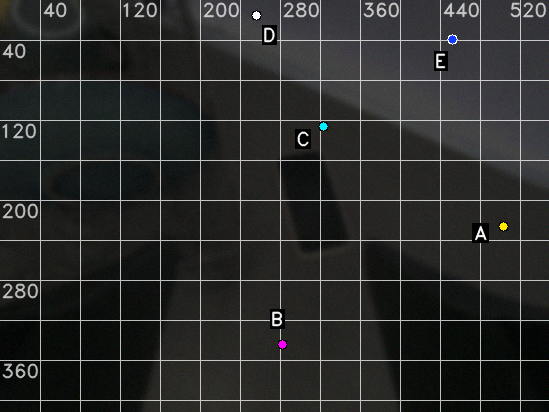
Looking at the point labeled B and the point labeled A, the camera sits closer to the point labeled B.
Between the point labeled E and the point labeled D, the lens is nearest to the point labeled E.
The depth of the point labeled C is 51.3cm.
